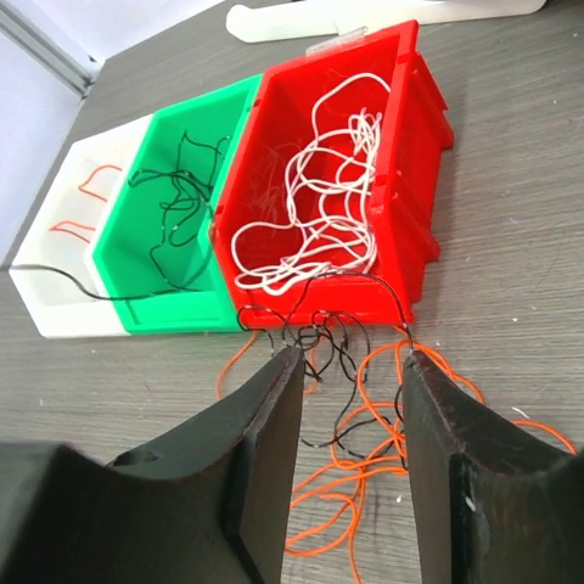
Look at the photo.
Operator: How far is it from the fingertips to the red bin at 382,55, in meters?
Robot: approximately 0.25 m
